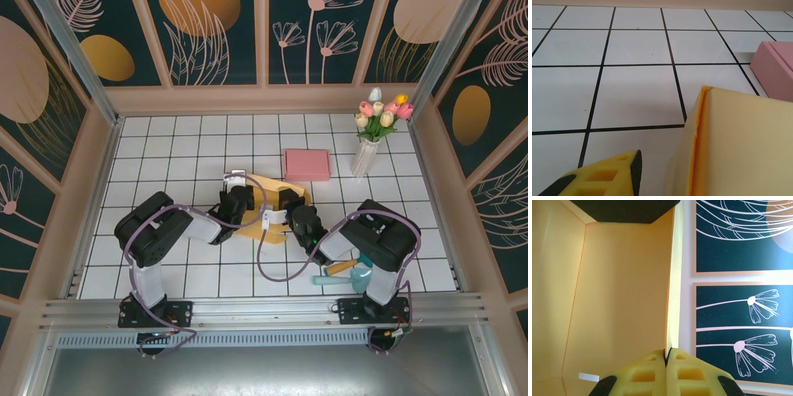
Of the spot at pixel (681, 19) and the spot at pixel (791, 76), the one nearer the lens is the spot at pixel (791, 76).
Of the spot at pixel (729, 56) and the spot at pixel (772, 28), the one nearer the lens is the spot at pixel (729, 56).
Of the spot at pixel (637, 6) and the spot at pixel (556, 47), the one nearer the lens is the spot at pixel (556, 47).
